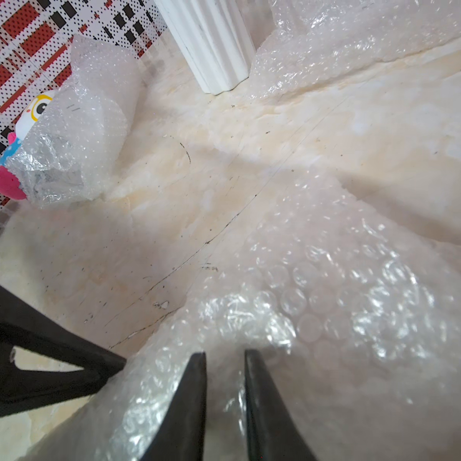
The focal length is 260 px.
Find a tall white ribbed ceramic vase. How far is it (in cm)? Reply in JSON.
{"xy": [208, 27], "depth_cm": 26.9}
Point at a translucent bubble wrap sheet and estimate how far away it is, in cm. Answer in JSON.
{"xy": [62, 165], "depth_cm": 29.4}
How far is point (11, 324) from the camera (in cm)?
12.0
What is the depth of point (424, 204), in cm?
14.8
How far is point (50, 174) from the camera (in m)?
0.299
